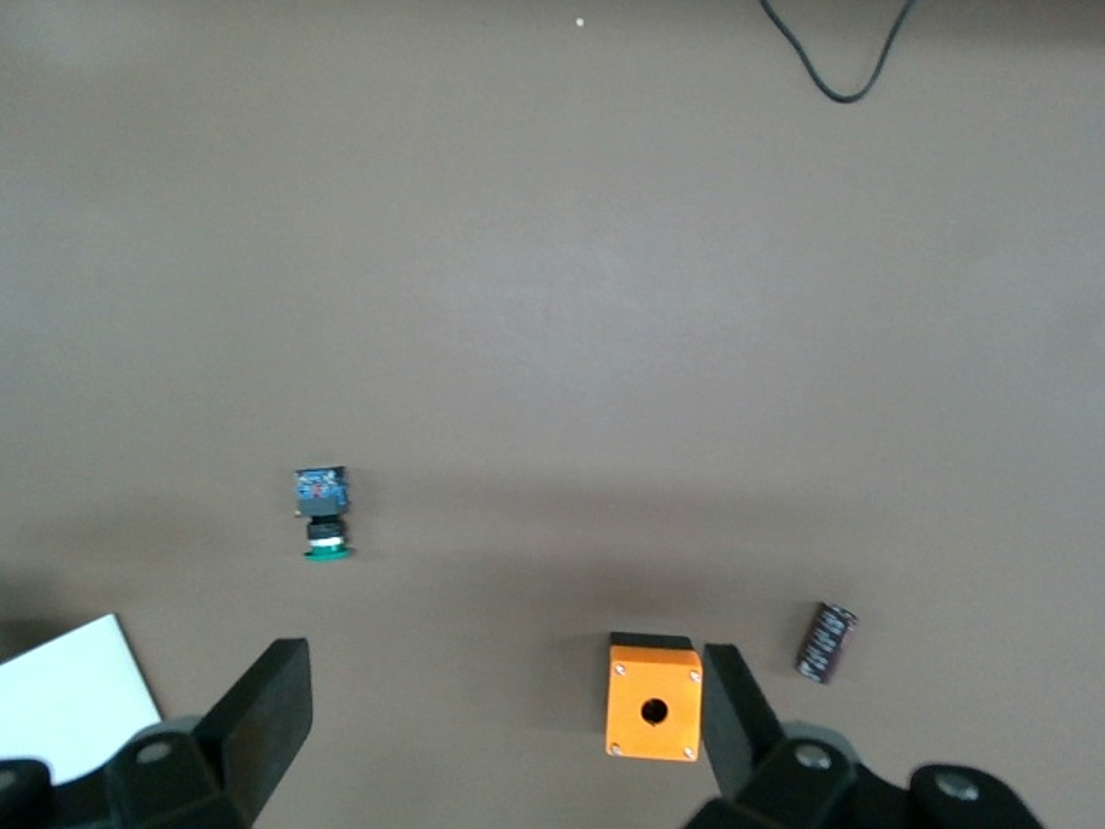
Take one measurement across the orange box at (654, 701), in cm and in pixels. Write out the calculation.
Real size: about 9.4 cm
Endpoints: (652, 757), (658, 637)
Size in the image = sqrt((658 - 652)^2 + (757 - 637)^2) = 120 px
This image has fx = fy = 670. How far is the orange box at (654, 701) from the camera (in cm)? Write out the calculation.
Distance = focal length * real size / size in the image = 670 * 9.4 / 120 = 52.5 cm
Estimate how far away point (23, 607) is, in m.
0.61
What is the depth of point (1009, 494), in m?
0.56
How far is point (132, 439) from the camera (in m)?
0.59
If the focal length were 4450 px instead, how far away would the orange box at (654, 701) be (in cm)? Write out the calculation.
Distance = focal length * real size / size in the image = 4450 * 9.4 / 120 = 348.6 cm
